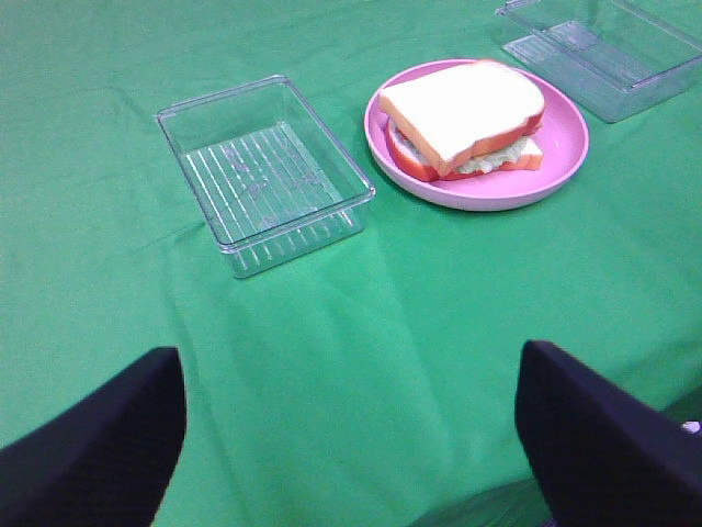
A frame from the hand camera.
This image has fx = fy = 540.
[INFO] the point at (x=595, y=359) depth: 39.3 cm
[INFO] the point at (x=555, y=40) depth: 58.5 cm
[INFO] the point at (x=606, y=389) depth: 9.5 cm
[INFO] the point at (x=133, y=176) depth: 51.9 cm
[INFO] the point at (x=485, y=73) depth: 53.5 cm
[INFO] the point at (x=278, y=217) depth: 48.2 cm
